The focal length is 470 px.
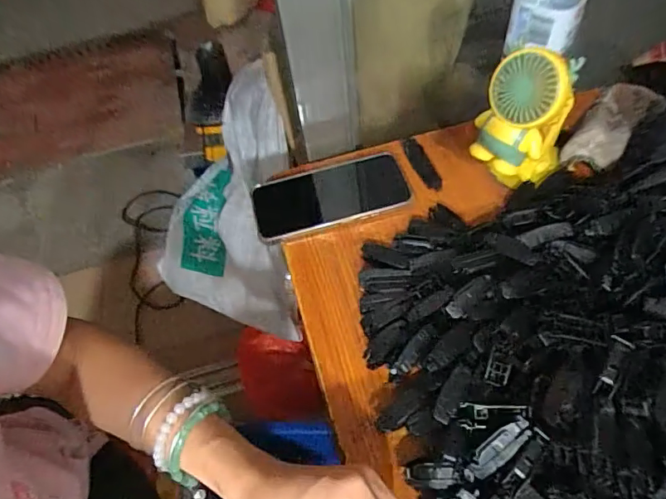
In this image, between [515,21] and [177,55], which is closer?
[515,21]

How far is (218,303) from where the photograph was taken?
868mm

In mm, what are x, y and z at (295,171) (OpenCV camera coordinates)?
(-42, -88, 528)

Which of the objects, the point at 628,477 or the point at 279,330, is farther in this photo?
the point at 279,330

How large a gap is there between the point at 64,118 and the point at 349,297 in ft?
5.194

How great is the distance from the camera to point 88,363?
1.189 feet

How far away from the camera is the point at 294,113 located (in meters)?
0.690

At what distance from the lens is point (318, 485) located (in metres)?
0.275

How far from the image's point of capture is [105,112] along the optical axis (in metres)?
1.586

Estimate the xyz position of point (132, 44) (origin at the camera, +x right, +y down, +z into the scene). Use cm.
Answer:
(-77.5, -79.3, 183.6)

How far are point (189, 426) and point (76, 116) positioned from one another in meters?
1.596

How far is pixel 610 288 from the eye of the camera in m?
0.358

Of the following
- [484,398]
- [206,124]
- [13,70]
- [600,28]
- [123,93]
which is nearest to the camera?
[484,398]

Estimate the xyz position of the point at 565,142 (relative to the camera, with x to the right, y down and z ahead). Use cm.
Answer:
(25.8, -11.9, 51.5)

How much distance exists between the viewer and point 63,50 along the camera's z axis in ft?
5.826

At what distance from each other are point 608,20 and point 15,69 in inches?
79.25

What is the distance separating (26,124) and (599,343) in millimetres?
1868

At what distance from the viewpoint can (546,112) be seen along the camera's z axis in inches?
15.59

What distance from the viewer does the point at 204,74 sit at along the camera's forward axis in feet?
4.297

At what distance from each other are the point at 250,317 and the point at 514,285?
1.719ft

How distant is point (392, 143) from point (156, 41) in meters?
1.610

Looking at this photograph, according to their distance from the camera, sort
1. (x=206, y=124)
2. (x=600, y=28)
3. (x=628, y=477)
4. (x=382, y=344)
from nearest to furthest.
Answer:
(x=628, y=477) < (x=382, y=344) < (x=600, y=28) < (x=206, y=124)

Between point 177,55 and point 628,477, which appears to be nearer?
point 628,477
